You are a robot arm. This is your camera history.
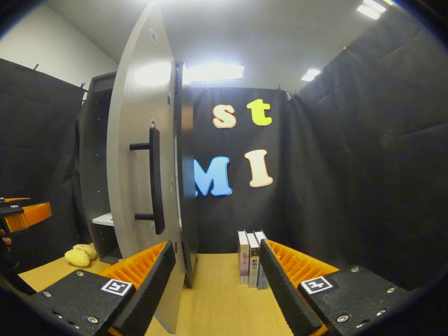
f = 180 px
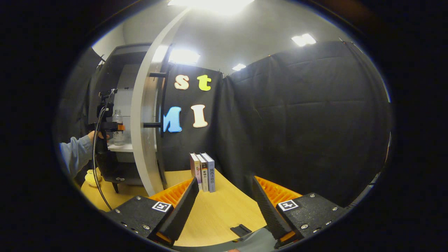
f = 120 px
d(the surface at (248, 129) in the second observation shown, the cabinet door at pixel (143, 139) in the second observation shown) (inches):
35.9
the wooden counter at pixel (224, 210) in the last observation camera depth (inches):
16.3
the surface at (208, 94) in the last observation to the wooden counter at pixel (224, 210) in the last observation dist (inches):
48.9
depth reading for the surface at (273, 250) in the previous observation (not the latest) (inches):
5.0
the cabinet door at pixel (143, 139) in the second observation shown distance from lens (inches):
5.9
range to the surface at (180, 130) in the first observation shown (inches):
19.8
